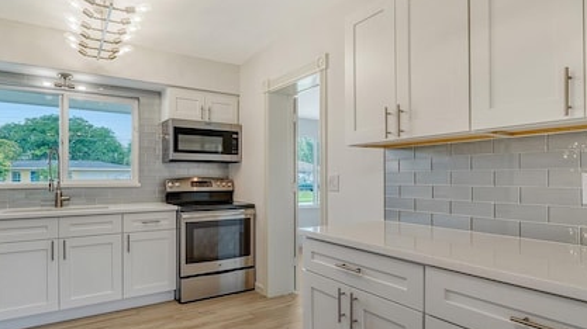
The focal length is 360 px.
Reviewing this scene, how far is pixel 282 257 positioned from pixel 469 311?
2643mm

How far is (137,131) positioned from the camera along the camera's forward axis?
398 centimetres

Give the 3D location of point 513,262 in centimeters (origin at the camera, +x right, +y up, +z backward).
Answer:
(72, -32, -115)

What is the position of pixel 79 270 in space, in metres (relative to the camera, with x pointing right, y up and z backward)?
(-1.80, -0.90, -3.16)

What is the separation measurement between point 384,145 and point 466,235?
698 mm

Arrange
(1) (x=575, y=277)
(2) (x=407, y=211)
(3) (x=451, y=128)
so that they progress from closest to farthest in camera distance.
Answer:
(1) (x=575, y=277), (3) (x=451, y=128), (2) (x=407, y=211)

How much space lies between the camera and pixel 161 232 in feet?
11.6

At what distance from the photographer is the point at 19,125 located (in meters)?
3.50

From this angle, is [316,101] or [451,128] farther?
[316,101]

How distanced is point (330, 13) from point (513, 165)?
1.85 meters

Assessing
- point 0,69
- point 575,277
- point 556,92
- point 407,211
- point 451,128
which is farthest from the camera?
point 0,69

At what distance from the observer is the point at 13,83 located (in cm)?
344

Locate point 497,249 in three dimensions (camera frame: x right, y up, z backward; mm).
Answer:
(793, -331, -1363)

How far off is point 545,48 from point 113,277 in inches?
138

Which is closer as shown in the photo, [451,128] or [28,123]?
[451,128]

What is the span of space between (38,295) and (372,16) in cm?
325

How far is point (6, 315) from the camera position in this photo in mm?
2878

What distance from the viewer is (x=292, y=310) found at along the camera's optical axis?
3.23m

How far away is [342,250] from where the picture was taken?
168 cm

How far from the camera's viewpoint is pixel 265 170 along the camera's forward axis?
3645 millimetres

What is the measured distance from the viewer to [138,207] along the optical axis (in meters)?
3.54

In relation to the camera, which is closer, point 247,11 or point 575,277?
point 575,277

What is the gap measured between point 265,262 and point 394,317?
93.3 inches
